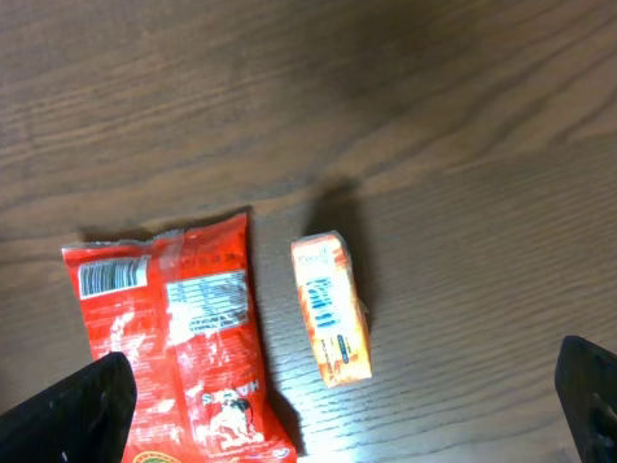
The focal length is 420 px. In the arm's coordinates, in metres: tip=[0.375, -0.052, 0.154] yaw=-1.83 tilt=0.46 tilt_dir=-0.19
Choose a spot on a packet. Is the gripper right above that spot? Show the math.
Packet: at (328, 298)
Going straight down, the gripper lands at: (343, 305)
Gap right in the picture ≈ -0.007 m
Gap up in the picture ≈ 0.003 m
Picture right, in the arm's axes = (cos(yaw), sin(yaw)) = (cos(-1.83), sin(-1.83)) = (-0.256, -0.967)
Picture up, in the arm's axes = (-sin(yaw), cos(yaw)) = (0.967, -0.256)
Move = gap right × picture right + gap up × picture up = -0.007 × (-0.256, -0.967) + 0.003 × (0.967, -0.256) = (0.005, 0.006) m
Target = tip + move = (0.375, -0.052) + (0.005, 0.006) = (0.380, -0.046) m
Length of the move = √(0.005² + 0.006²) = 0.008 m
Lined up (within 0.02 m)? 0.008 < 0.02, so yes
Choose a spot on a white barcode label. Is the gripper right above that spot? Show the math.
White barcode label: at (112, 275)
Going straight down, the gripper lands at: (343, 305)
Gap right in the picture ≈ -0.130 m
Gap up in the picture ≈ 0.012 m
Picture right, in the arm's axes = (cos(yaw), sin(yaw)) = (cos(-1.83), sin(-1.83)) = (-0.256, -0.967)
Picture up, in the arm's axes = (-sin(yaw), cos(yaw)) = (0.967, -0.256)
Move = gap right × picture right + gap up × picture up = -0.130 × (-0.256, -0.967) + 0.012 × (0.967, -0.256) = (0.045, 0.123) m
Target = tip + move = (0.375, -0.052) + (0.045, 0.123) = (0.420, 0.071) m
Length of the move = √(0.045² + 0.123²) = 0.131 m
Lined up (within 0.02 m)? 0.131 ≥ 0.02, so no
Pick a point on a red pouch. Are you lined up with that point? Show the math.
Red pouch: at (161, 288)
Going straight down, the gripper lands at: (343, 305)
Gap right in the picture ≈ -0.101 m
Gap up in the picture ≈ 0.005 m
Picture right, in the arm's axes = (cos(yaw), sin(yaw)) = (cos(-1.83), sin(-1.83)) = (-0.256, -0.967)
Picture up, in the arm's axes = (-sin(yaw), cos(yaw)) = (0.967, -0.256)
Move = gap right × picture right + gap up × picture up = -0.101 × (-0.256, -0.967) + 0.005 × (0.967, -0.256) = (0.031, 0.096) m
Target = tip + move = (0.375, -0.052) + (0.031, 0.096) = (0.406, 0.044) m
Length of the move = √(0.031² + 0.096²) = 0.101 m
Lined up (within 0.02 m)? 0.101 ≥ 0.02, so no
